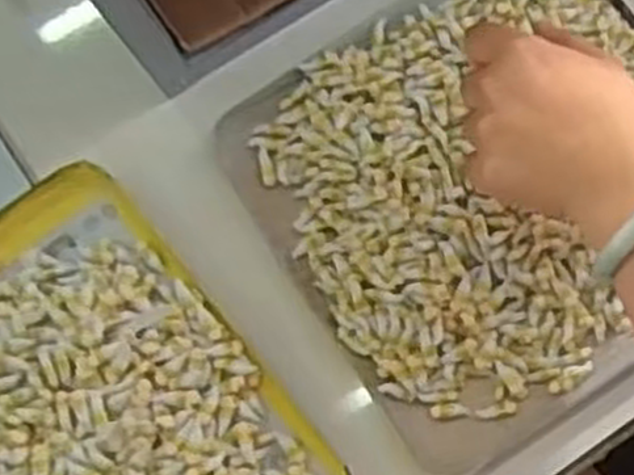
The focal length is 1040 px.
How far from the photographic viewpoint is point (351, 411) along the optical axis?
21.71 inches

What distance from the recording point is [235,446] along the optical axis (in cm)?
55.3

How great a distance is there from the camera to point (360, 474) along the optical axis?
1.791ft

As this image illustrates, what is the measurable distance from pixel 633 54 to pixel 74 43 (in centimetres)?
32.1

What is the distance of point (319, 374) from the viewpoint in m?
0.563

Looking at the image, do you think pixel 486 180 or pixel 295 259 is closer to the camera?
pixel 486 180

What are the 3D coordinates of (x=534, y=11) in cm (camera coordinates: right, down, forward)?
(12.4, -12.9, 59.3)

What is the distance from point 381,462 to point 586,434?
110 mm

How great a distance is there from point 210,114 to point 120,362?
148 millimetres

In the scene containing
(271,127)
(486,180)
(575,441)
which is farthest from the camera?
(271,127)

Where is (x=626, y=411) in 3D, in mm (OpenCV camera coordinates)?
(165, 93, 539)

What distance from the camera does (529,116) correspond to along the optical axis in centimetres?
44.2

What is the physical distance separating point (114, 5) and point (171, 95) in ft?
0.329

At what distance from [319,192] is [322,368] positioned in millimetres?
97

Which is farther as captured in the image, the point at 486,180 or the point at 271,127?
the point at 271,127

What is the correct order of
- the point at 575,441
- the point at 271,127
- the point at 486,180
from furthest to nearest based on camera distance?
the point at 271,127 → the point at 575,441 → the point at 486,180

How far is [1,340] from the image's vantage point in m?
0.582

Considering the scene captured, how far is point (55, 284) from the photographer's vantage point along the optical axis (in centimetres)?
59.8

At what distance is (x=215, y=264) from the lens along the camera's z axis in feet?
1.940

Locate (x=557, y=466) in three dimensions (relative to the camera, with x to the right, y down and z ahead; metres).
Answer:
(0.126, 0.122, 0.539)

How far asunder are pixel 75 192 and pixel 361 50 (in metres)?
0.176

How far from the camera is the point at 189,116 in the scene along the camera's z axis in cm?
62.2
